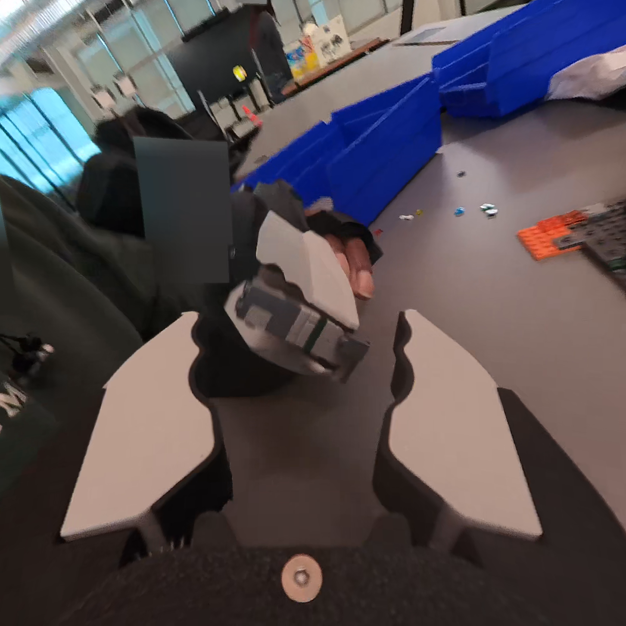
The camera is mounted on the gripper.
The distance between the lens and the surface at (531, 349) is 23.9 centimeters.
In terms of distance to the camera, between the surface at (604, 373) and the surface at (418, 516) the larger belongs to the surface at (604, 373).
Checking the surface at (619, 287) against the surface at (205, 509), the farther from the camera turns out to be the surface at (619, 287).
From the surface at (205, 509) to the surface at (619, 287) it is 30.2 centimeters.
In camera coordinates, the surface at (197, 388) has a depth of 8.6 centimeters.
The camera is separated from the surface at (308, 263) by 16.5 centimeters.
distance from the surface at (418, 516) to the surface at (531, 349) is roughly 21.5 centimeters
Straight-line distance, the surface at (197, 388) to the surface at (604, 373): 23.4 centimeters.
